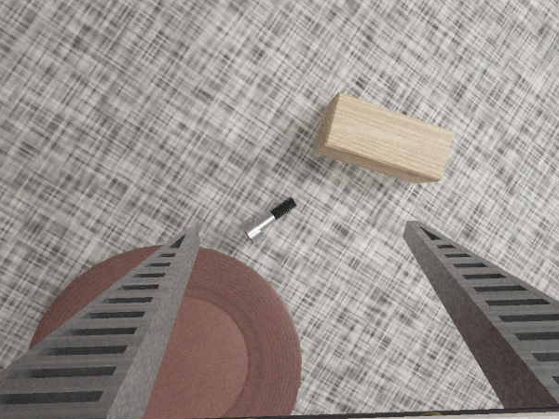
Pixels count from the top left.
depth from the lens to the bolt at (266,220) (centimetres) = 19.8
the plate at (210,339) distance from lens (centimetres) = 20.5
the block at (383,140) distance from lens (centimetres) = 19.0
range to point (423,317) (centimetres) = 23.3
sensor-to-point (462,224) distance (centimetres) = 23.6
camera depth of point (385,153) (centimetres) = 19.1
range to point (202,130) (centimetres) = 20.4
